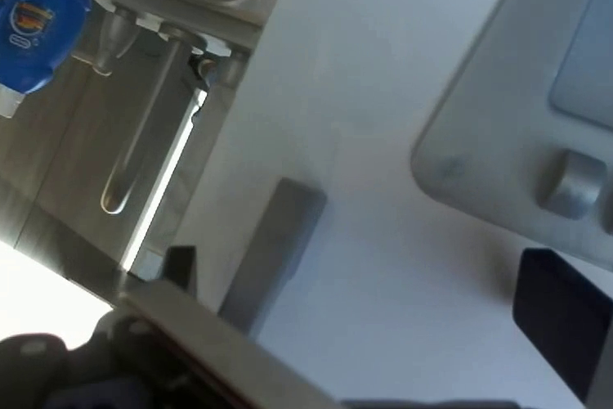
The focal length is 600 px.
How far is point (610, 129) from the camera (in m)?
0.160
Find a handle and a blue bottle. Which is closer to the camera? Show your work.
Handle: at (275, 254), depth ≈ 15.1 cm
Blue bottle: at (34, 24), depth ≈ 49.6 cm
Comparison: 15.1 < 49.6
Answer: handle
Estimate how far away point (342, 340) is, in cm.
16.2
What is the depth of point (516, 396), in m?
0.160
